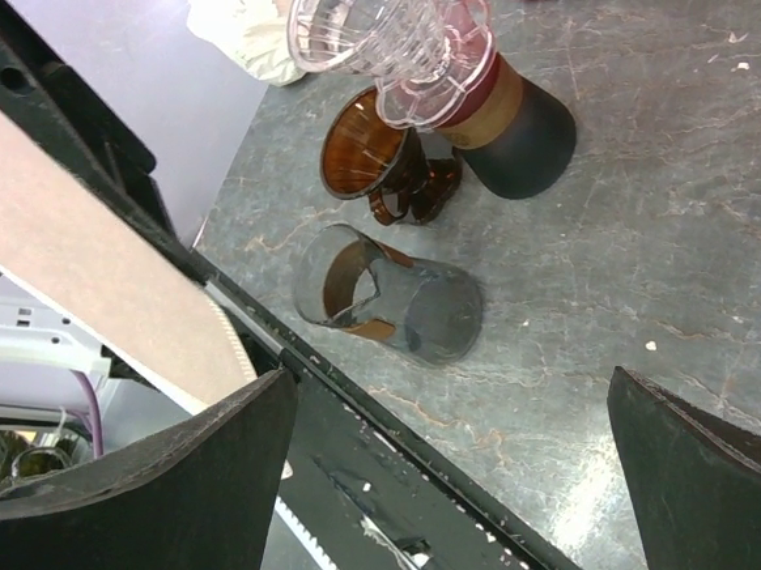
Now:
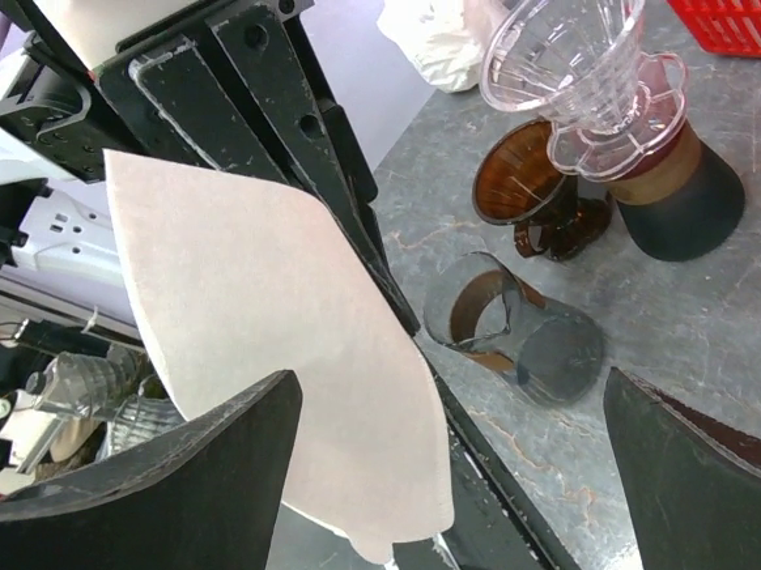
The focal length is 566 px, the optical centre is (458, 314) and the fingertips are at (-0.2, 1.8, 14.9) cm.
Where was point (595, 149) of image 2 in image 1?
[421, 98]
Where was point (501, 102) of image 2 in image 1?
[314, 63]
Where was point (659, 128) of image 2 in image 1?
[474, 65]
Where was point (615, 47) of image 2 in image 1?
out of view
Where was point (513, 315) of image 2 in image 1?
[381, 279]
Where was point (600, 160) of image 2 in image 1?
[427, 107]
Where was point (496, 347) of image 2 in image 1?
[373, 314]
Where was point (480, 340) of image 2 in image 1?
[354, 310]
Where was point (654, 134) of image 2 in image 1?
[470, 71]
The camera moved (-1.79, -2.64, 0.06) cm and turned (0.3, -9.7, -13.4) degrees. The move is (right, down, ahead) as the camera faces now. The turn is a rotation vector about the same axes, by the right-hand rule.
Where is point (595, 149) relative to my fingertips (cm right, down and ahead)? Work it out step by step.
In image 1: (421, 98)
Lens distortion: small
Corrected for the turn = (421, 98) rotated by (-0.3, 9.7, 13.4) degrees = (568, 108)
Disparity in y = 108 - 149 = -41 px
Pixels from centre = 108 - 314 = -206 px
Depth = (focal length * move down - pixels from centre * move ahead) / disparity = (566 * (-2.64) - (-206) * 0.06) / (-41) = (-1494.24 - (-12.36)) / (-41) = -1481.88 / (-41) = 36.1 cm
Right of the camera = (x - centre x) * depth / focal length = (595 - 458) * 36.1 / 566 = 8.7 cm
Down from the camera = (y - centre y) * depth / focal length = (149 - 314) * 36.1 / 566 = -10.5 cm
Offset = (right, down, depth) - fingertips = (8.7, -10.5, 36.1) - (-0.2, 1.8, 14.9) = (8.9, -12.3, 21.2) cm
If I closed now, would that point be between the fingertips? no
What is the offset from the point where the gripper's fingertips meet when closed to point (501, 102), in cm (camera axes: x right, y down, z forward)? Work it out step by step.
In image 1: (314, 63)
Lens distortion: small
Corrected for the turn = (314, 63) rotated by (-0.3, 9.7, 13.4) degrees = (472, 56)
Disparity in y = 56 - 102 = -46 px
Pixels from centre = 56 - 314 = -258 px
Depth = (focal length * move down - pixels from centre * move ahead) / disparity = (566 * (-2.64) - (-258) * 0.06) / (-46) = (-1494.24 - (-15.48)) / (-46) = -1478.76 / (-46) = 32.1 cm
Right of the camera = (x - centre x) * depth / focal length = (501 - 458) * 32.1 / 566 = 2.4 cm
Down from the camera = (y - centre y) * depth / focal length = (102 - 314) * 32.1 / 566 = -12.0 cm
Offset = (right, down, depth) - fingertips = (2.4, -12.0, 32.1) - (-0.2, 1.8, 14.9) = (2.6, -13.8, 17.2) cm
If I closed now, would that point be between the fingertips? no
